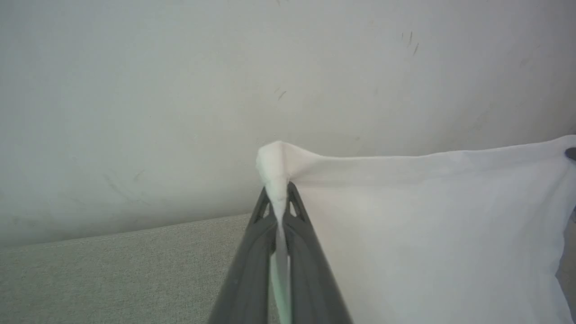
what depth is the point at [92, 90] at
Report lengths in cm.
23.6
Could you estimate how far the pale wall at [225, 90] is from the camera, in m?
0.268
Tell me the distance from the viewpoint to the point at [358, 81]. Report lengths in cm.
29.5
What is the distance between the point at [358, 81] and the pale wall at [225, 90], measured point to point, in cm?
17.5
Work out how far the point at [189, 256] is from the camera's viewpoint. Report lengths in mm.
250
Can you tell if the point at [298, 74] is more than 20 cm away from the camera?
Yep.
